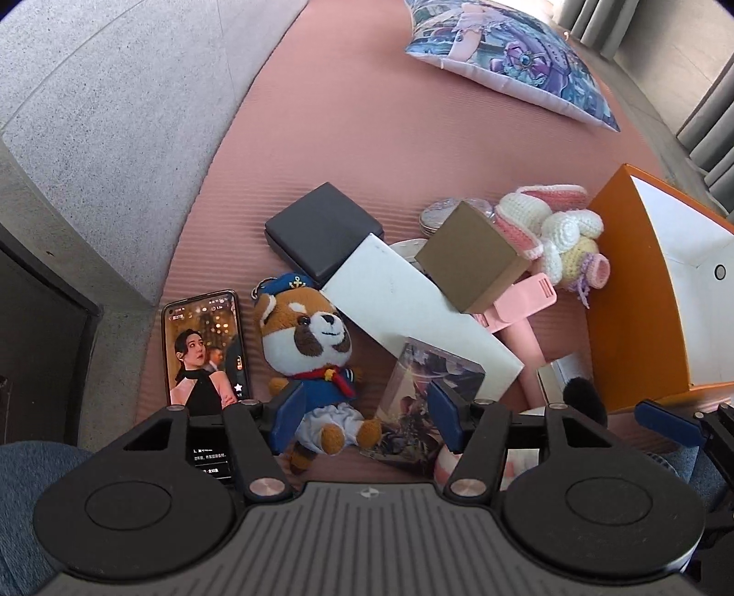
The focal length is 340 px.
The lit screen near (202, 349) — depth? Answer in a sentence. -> The lit screen near (202, 349) lies at roughly 251 millimeters from the camera.
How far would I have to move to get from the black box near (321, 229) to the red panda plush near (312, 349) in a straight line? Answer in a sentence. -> The straight-line distance between the black box near (321, 229) and the red panda plush near (312, 349) is 108 millimeters.
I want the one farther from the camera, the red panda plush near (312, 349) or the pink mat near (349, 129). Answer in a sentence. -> Between the red panda plush near (312, 349) and the pink mat near (349, 129), the object deeper in the scene is the pink mat.
